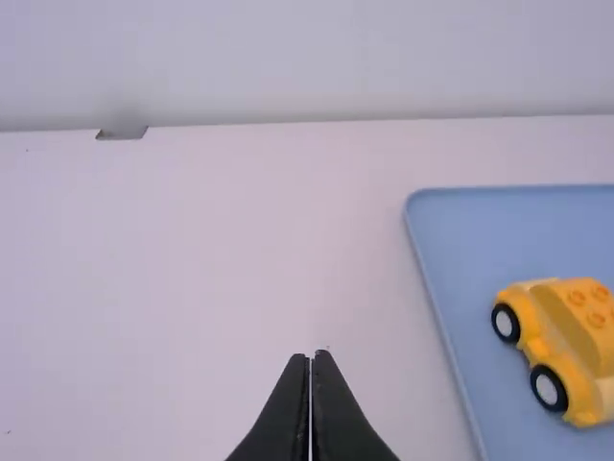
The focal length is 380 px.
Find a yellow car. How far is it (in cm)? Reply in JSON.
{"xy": [559, 321], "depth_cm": 23.3}
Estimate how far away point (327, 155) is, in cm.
46.6
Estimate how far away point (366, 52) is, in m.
0.49
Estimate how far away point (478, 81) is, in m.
0.52
